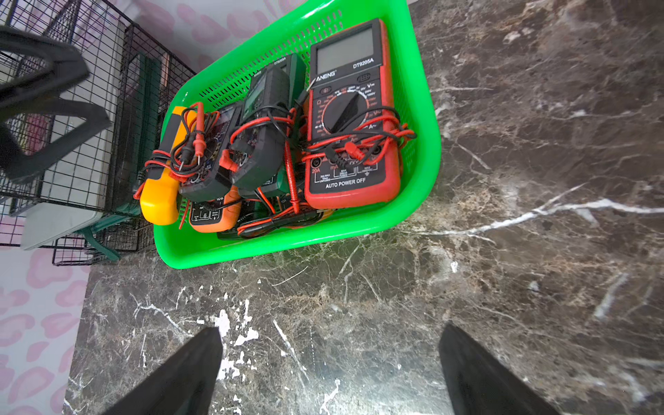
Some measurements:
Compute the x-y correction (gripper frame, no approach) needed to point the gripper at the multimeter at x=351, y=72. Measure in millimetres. 20 millimetres to the right and 97 millimetres up
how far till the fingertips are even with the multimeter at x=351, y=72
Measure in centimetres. 20.1 centimetres
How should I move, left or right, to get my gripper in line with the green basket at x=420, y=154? right
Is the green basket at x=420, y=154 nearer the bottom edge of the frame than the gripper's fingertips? no
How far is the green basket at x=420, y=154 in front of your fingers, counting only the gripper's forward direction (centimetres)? 13.0 centimetres
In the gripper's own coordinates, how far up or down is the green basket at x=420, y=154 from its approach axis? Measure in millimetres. 38 millimetres up
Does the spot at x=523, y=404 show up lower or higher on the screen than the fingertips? lower
